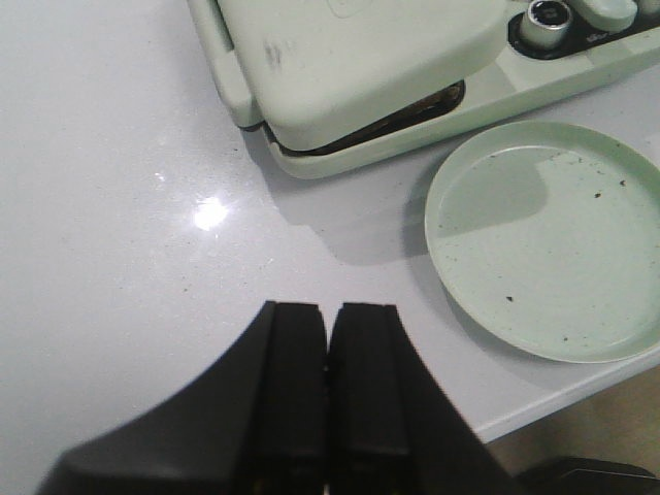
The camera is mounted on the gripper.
camera to the spot at 388,156 distance pls
Reply in plain English.
It's about 37.6 cm away.
Is the spot at 10,56 located more distant from the camera compared to the spot at 579,392? Write 1 for yes and 0 for no.
1
how far past the spot at 502,302 is the spot at 638,439, depth-wise
Reply in plain English.
Something like 69.8 cm.
